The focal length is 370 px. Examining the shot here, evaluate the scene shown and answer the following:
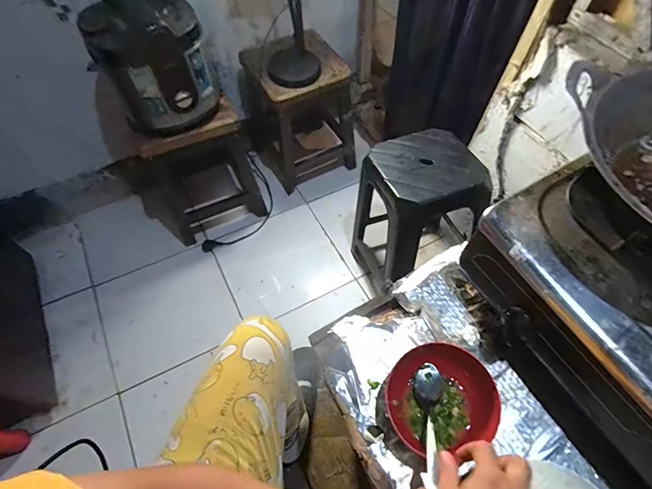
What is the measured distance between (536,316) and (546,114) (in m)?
0.626

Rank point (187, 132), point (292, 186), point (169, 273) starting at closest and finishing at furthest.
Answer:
point (187, 132) → point (169, 273) → point (292, 186)

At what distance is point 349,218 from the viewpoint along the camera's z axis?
1.455 meters

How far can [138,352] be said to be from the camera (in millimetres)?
1228

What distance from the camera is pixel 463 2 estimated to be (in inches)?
39.63

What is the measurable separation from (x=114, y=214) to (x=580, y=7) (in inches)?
65.45

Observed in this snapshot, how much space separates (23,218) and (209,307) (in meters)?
0.847

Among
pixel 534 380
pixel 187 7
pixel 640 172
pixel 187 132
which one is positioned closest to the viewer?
pixel 640 172

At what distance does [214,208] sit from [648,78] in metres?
1.310

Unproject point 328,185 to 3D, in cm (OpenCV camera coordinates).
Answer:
(1.4, -24.7, 159.5)

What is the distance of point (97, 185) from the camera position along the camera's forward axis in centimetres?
158.2

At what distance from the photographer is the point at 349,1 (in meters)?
1.437

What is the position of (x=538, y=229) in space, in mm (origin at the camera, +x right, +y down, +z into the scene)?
(275, -18, 466)

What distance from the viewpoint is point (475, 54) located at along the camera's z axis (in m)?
1.048

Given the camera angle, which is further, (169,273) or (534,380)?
(169,273)

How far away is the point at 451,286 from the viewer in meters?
0.605

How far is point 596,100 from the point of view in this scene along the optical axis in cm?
42.1

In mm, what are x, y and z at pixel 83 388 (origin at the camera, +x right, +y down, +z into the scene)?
(-741, 446, 1179)

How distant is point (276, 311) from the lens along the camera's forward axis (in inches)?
51.13

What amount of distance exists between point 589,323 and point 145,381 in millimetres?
1200

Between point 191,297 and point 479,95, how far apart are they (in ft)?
3.776

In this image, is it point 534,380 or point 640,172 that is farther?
point 534,380

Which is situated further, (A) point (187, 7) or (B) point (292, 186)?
(B) point (292, 186)
